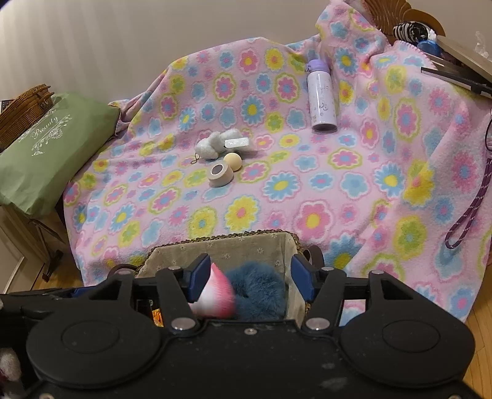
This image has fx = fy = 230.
Query: On the screen, to get to the lilac bottle, which vertical direction does the beige tape roll need to take?
[A] up
[B] down
Result: [A]
Query: Determine if the lilac bottle sits right or left of the green cushion located at (70,146) in the picture.
[A] left
[B] right
Result: [B]
Query: Select right or left: where is the lilac bottle relative to the beige tape roll in the photo?
[A] right
[B] left
Result: [A]
Query: Is the beige tape roll more than 20 mm wide?
[A] No
[B] Yes
Result: [B]
